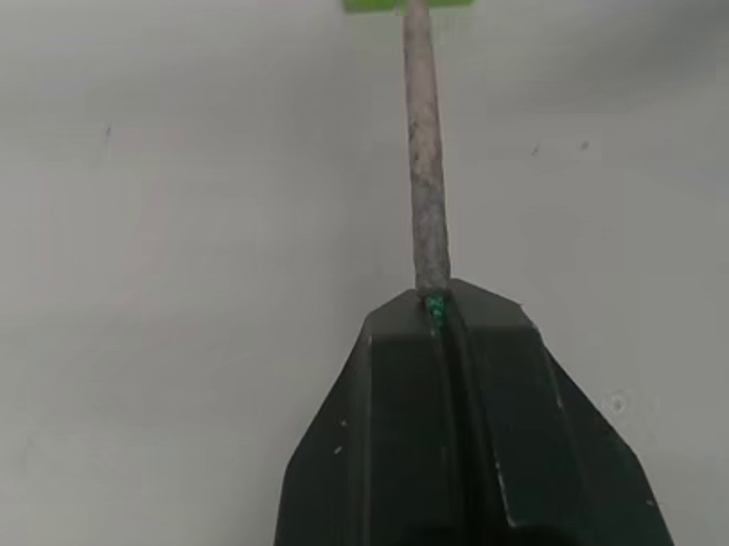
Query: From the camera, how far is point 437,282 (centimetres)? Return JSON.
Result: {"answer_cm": 9.3}
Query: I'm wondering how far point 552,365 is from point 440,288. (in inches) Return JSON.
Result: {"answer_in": 0.9}
